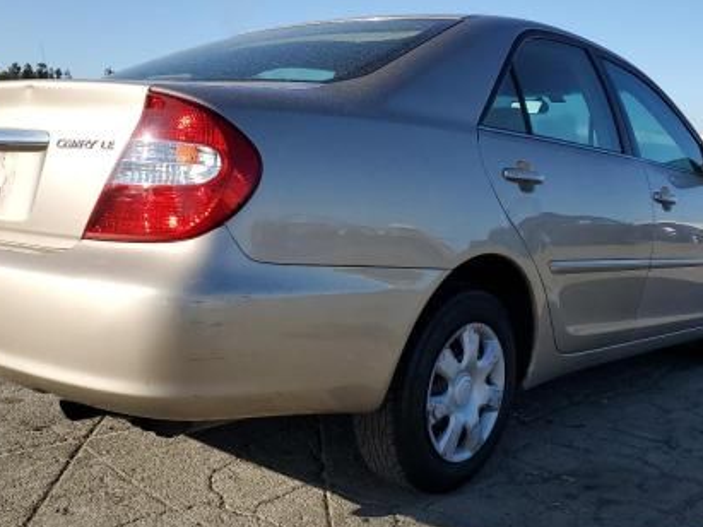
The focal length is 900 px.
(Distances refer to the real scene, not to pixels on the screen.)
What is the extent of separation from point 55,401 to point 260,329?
1.78 meters

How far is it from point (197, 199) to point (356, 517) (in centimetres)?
115

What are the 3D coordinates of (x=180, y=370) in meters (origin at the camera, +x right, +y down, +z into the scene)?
(-0.41, 0.26, 2.14)

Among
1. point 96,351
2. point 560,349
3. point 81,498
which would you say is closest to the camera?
point 96,351

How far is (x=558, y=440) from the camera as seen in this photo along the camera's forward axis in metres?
3.61

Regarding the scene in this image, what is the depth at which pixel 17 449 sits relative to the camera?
3108mm

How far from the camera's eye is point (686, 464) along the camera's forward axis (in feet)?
11.2

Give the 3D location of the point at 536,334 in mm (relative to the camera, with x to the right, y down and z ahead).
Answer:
(665, 257, 3258)

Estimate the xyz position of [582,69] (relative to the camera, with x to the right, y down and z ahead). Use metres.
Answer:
(0.96, -0.80, 3.83)

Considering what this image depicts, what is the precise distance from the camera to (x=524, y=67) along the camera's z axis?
11.1 feet

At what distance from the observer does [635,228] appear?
3.77 metres

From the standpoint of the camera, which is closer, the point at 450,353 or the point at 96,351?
the point at 96,351

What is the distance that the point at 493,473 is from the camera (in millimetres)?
3188

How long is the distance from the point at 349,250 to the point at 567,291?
1.24 meters

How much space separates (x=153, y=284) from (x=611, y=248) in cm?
210

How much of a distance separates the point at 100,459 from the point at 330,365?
1.11 meters

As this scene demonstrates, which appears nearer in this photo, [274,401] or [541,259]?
[274,401]

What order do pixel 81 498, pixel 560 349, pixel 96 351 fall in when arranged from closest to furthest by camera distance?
pixel 96 351, pixel 81 498, pixel 560 349

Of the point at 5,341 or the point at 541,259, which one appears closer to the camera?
the point at 5,341

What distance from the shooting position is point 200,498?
2.79 metres

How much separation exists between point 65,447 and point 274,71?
1.50 metres

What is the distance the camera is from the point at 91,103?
2.32m

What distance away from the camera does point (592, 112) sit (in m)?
3.80
